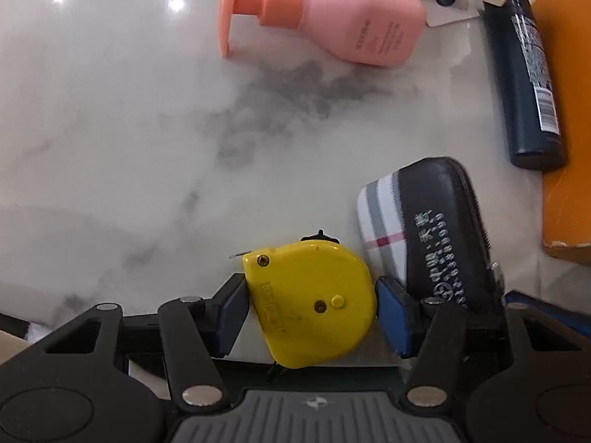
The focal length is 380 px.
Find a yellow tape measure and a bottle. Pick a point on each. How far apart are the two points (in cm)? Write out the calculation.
Yellow tape measure: at (309, 289), depth ~ 14.3 cm
Bottle: at (364, 16), depth ~ 16.7 cm
Offset in the image plane ~ 12.3 cm
Depth offset = 16.7 - 14.3 = 2.4 cm
Straight-line distance = sqrt(offset in the image plane**2 + depth offset**2) = sqrt(12.3**2 + 2.4**2) = 12.5 cm
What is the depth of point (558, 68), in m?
0.225
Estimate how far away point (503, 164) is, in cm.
22.1
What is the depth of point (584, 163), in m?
0.194
